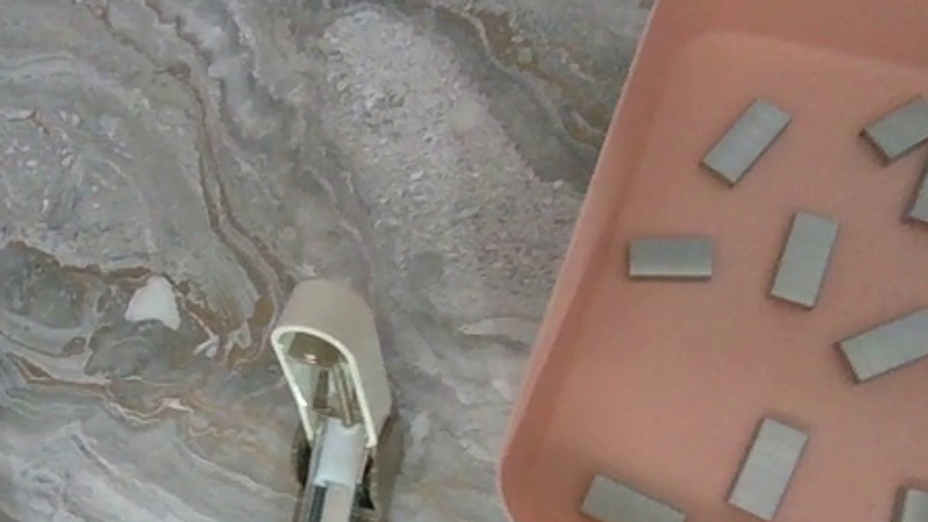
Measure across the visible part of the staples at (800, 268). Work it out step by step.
Actual size ≈ 2.8 cm
Endpoints: (790, 302), (819, 214)
Size in the image = √((819 - 790)² + (302 - 214)²) = 93 px
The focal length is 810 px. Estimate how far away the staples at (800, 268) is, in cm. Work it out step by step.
Distance from the camera = focal length × actual size / size in the image = 810 × 2.8 / 93 = 24.4 cm
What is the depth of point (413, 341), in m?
0.26
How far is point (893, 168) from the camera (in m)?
0.24
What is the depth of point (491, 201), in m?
0.27
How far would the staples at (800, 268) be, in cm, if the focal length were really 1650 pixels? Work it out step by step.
Distance from the camera = focal length × actual size / size in the image = 1650 × 2.8 / 93 = 49.7 cm
